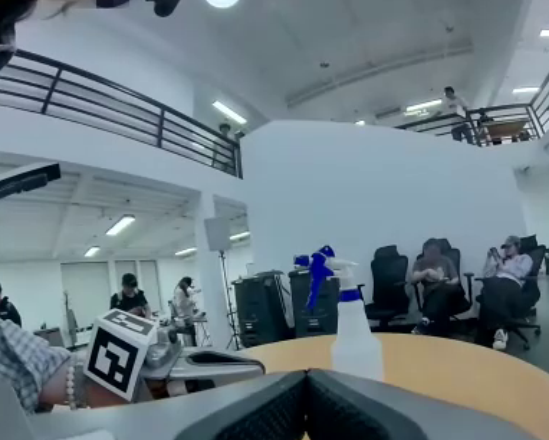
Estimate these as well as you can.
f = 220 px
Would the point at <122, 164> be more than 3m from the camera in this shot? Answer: No.
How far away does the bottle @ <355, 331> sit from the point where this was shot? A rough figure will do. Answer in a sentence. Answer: It's roughly 0.2m from the lens.
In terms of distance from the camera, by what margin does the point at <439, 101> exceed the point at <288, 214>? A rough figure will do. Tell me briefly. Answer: About 1.5m.
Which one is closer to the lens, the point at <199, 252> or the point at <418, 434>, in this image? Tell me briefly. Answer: The point at <418, 434>, by the look of it.
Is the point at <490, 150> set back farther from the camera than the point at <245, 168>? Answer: No.
